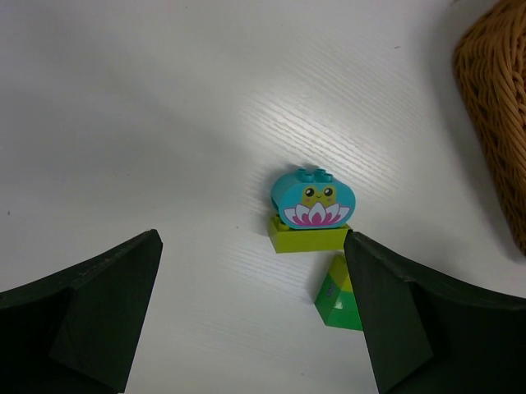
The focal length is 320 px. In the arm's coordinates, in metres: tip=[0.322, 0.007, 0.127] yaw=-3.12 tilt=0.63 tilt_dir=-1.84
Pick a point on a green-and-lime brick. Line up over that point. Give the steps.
Green-and-lime brick: at (334, 303)
Spot straight below the gripper: (227, 181)
Error right in the picture: about 0.088 m
Error up in the picture: about -0.112 m
Picture right, in the arm's axes = (cos(yaw), sin(yaw)) = (cos(-3.12), sin(-3.12)) = (-1.000, -0.022)
Picture up, in the arm's axes = (-sin(yaw), cos(yaw)) = (0.022, -1.000)
Move = error right * picture right + error up * picture up = 0.088 * (-1.000, -0.022) + (-0.112) * (0.022, -1.000) = (-0.090, 0.110) m
Target = tip + move = (0.322, 0.007) + (-0.090, 0.110) = (0.232, 0.117) m
Length of the move = sqrt((-0.090)^2 + 0.110^2) = 0.142 m
Lined up before the move (within 0.02 m)? 0.142 >= 0.02, so no
